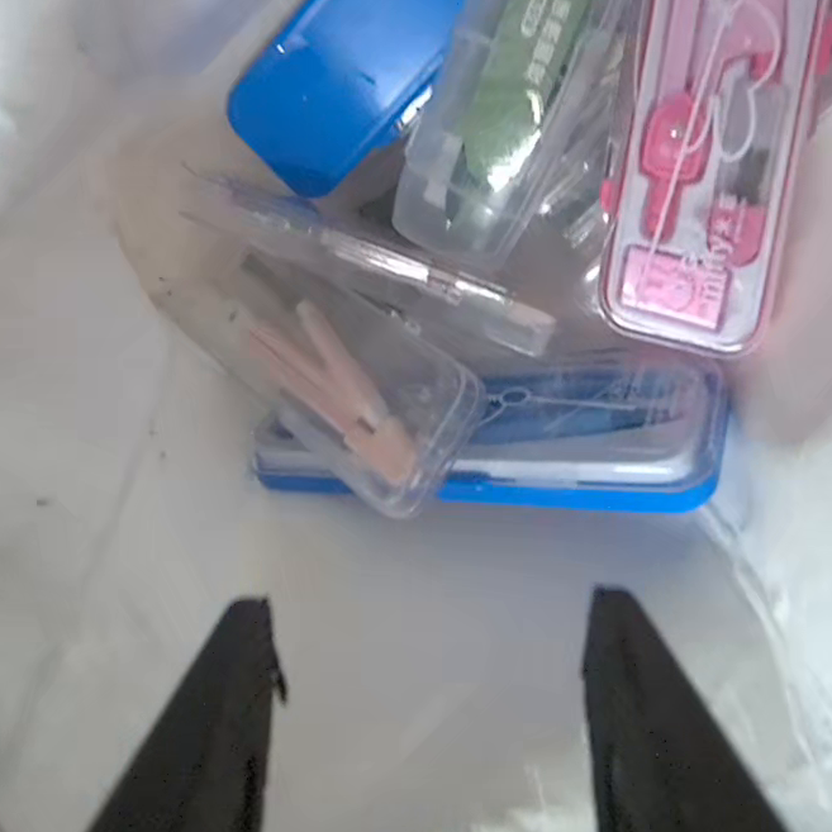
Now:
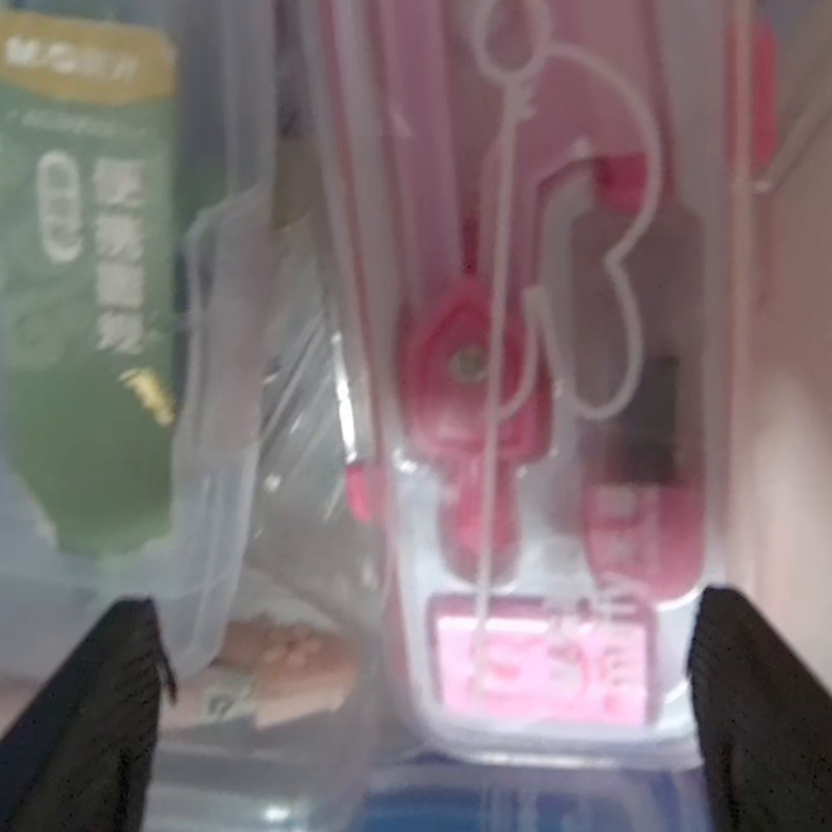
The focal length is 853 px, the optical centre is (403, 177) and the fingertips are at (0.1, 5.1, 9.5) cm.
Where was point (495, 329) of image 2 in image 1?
[692, 115]
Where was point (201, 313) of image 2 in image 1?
[570, 78]
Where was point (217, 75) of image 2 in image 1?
out of view
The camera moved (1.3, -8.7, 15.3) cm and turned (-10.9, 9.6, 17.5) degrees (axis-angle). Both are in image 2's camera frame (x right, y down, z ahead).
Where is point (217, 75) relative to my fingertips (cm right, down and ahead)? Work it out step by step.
Match in image 1: out of view, so can't triangulate
Estimated depth: about 10.8 cm
Right of the camera = (x - centre x) * depth / focal length = (217 - 403) * 10.8 / 853 = -2.4 cm
Down from the camera = (y - centre y) * depth / focal length = (75 - 177) * 10.8 / 853 = -1.3 cm
From the fingertips = (right, down, depth) - fingertips = (-2.4, -1.3, 10.8) - (0.1, 5.1, 9.5) = (-2.5, -6.4, 1.3) cm
Is that point where the fingertips would close? no
